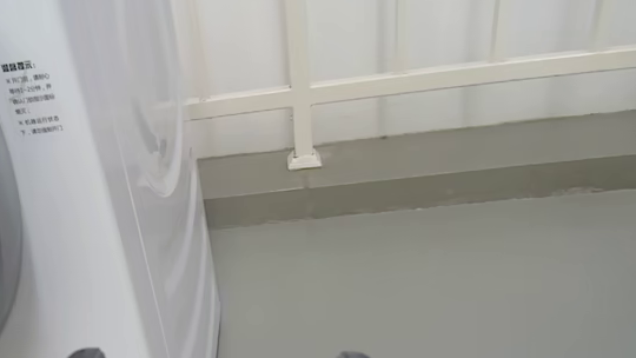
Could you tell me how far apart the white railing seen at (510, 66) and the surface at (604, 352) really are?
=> 25.0 in.
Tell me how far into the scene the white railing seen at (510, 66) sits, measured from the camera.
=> 49.1 in.
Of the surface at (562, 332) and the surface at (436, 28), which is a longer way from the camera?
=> The surface at (436, 28).
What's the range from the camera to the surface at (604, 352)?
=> 30.5 in.
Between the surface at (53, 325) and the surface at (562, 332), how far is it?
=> 26.3 in.
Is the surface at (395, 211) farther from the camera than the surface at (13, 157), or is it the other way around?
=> The surface at (395, 211).
